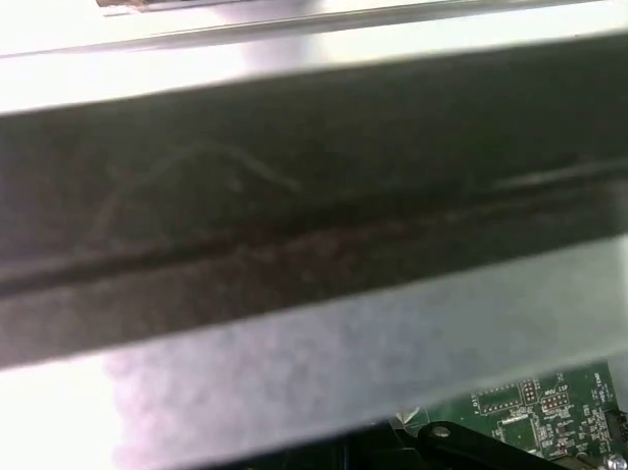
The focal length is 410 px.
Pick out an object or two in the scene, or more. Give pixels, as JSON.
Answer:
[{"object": "case wall", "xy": [314, 223]}]

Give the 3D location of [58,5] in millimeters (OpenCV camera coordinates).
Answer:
(-123, -111, 193)

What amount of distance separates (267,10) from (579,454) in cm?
25.8

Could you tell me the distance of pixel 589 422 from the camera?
0.180 meters

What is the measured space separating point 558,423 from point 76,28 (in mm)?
291

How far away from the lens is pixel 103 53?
0.195 metres

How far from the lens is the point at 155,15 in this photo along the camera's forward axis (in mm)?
199

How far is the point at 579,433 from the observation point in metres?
0.179

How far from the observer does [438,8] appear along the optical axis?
21.9 cm

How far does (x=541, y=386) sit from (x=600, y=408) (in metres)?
0.031

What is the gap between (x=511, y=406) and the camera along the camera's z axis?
0.177 m

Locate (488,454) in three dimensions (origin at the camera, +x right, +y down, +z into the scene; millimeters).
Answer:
(54, 67, 122)

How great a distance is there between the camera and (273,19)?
207 millimetres

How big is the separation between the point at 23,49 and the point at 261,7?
0.382 ft

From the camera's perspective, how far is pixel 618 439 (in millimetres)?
180
